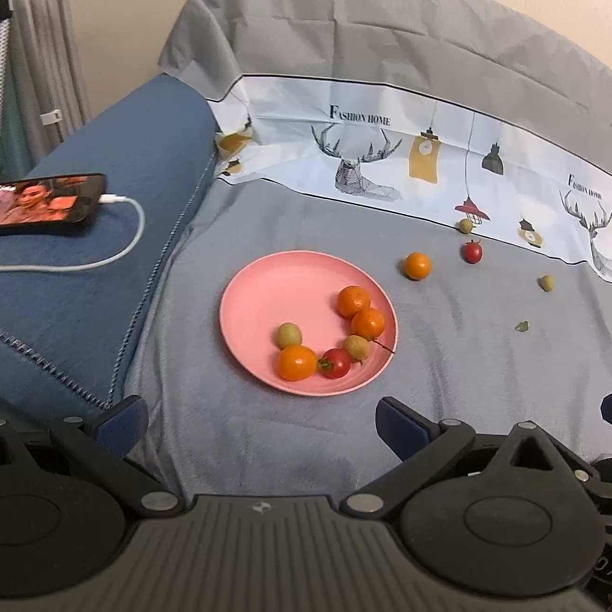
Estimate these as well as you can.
Measured across, the red cherry tomato at column 334, row 364 comes to 3 cm.
Of the orange fruit at column 353, row 298 and the small yellow fruit at column 546, row 281, the one farther from the camera is the small yellow fruit.
